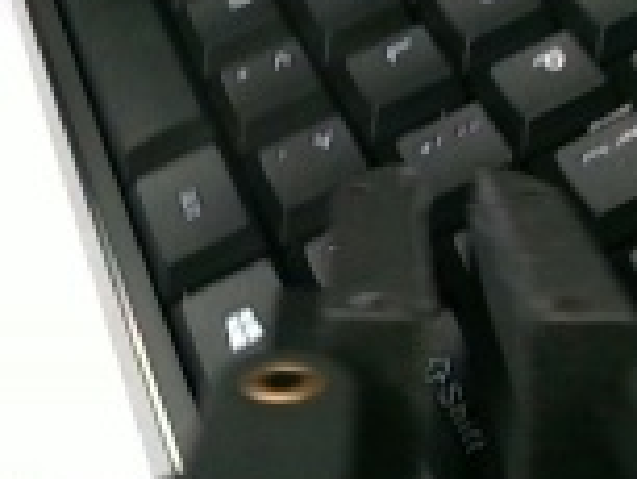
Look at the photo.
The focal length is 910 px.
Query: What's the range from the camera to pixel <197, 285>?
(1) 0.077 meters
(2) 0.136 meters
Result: 2
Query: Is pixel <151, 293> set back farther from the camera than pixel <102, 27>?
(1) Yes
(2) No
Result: 2
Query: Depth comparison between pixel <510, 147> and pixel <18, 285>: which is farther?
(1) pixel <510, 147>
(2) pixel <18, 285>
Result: 2
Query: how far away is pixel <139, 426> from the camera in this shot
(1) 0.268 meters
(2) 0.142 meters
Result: 2
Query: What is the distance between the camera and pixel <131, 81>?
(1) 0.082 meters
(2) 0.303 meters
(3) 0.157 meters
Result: 3
